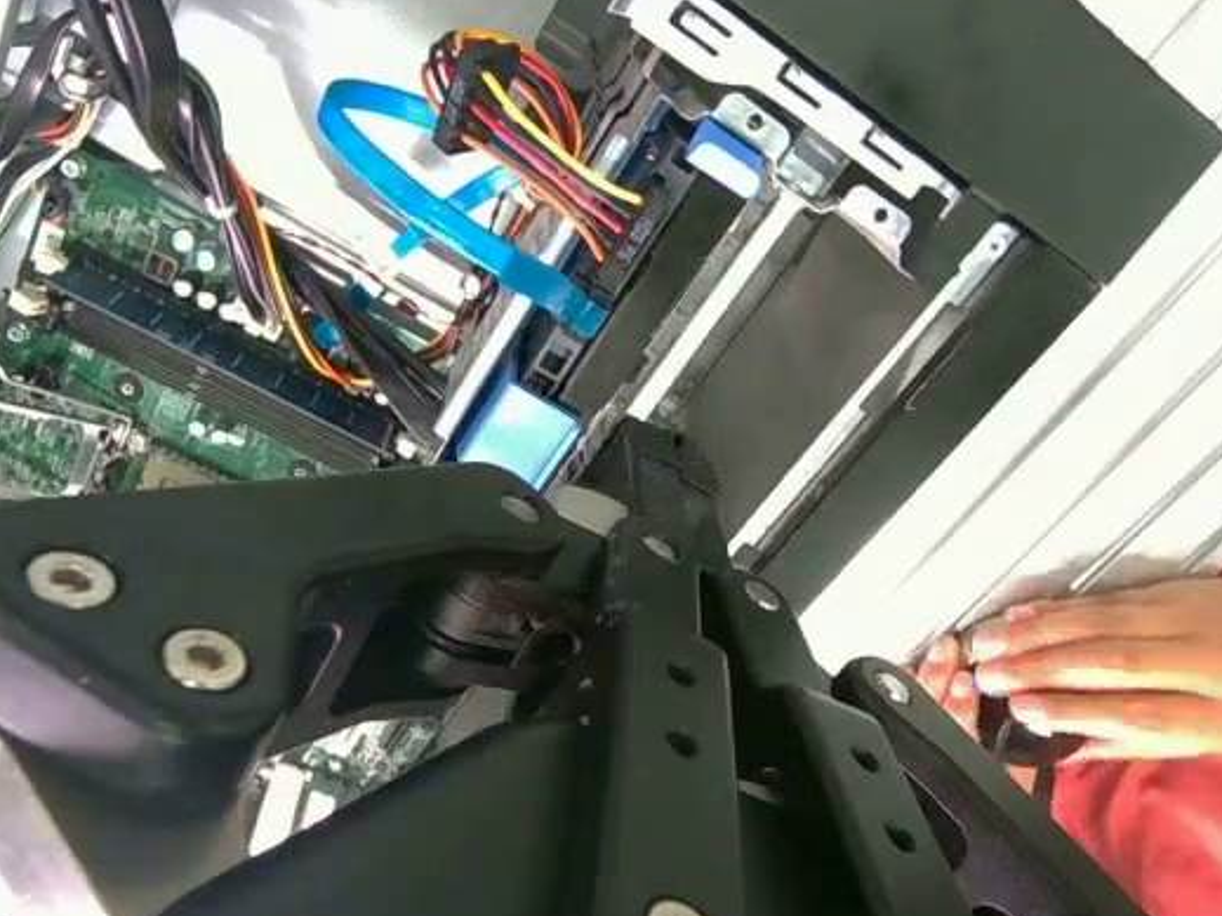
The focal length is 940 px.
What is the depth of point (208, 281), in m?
0.353
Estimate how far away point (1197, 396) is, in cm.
41.6
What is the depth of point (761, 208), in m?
0.215
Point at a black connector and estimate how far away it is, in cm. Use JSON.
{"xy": [497, 60], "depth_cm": 20.3}
